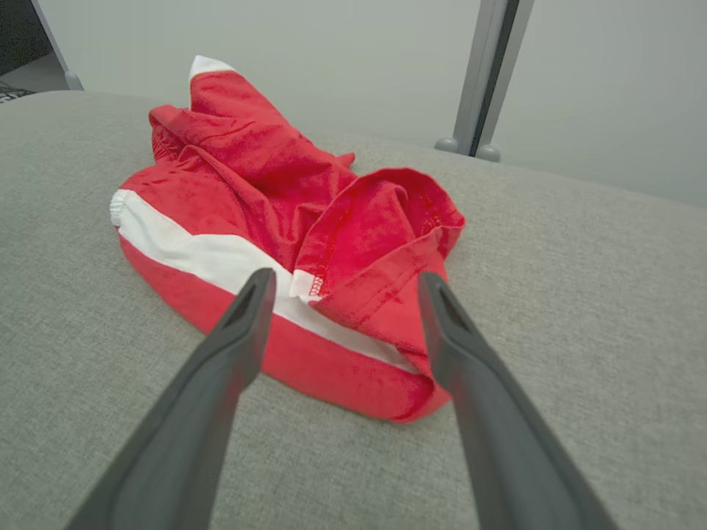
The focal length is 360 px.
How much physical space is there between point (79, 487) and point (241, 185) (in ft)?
0.57

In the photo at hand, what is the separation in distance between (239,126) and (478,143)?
493 millimetres

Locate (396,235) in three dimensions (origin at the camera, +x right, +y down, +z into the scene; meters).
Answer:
(0.022, -0.016, 0.190)

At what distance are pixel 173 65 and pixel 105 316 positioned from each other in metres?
0.75

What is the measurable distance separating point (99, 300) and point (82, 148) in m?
0.22

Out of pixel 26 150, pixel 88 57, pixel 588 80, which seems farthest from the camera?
pixel 88 57

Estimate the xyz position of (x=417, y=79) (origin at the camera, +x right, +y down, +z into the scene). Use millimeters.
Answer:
(103, -299, 571)

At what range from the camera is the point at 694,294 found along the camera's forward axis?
21.7 centimetres

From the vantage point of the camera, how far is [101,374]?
0.17 m

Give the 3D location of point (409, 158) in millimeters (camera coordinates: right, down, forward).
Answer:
(53, -101, 340)

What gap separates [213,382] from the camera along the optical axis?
0.07 m

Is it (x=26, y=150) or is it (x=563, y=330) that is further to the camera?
(x=26, y=150)

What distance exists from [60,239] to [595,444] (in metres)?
0.33

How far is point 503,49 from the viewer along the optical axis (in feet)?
1.67

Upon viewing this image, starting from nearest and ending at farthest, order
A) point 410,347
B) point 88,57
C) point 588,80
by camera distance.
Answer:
point 410,347 < point 588,80 < point 88,57

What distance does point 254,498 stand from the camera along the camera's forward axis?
0.462 ft

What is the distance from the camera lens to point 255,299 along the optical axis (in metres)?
0.09

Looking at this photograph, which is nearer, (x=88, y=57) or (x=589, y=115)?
(x=589, y=115)

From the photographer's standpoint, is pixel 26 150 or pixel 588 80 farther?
pixel 588 80

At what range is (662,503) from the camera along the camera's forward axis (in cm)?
13.9

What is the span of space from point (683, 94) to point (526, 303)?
1.556ft

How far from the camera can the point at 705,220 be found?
0.29 m

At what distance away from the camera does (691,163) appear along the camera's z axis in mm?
492
